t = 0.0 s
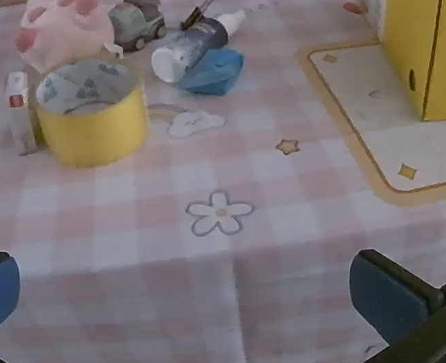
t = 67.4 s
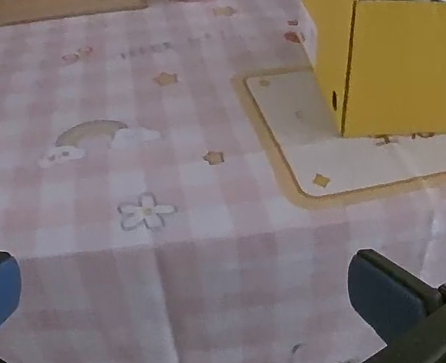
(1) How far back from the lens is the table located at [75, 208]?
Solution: About 35.3 centimetres
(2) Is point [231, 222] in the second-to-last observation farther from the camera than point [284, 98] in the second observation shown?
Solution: No
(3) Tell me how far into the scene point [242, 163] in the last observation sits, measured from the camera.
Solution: About 39.3 centimetres
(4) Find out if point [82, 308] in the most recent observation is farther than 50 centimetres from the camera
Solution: No
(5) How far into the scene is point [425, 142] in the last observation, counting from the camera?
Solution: About 40.7 centimetres
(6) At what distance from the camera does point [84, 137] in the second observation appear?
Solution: About 42.5 centimetres
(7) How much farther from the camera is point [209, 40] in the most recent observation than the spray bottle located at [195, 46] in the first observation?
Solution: 16.5 centimetres
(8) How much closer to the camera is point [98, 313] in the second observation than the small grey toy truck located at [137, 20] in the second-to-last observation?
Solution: 10.4 centimetres
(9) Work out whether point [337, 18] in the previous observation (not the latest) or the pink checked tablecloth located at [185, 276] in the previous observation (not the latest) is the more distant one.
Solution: Point [337, 18] in the previous observation (not the latest)
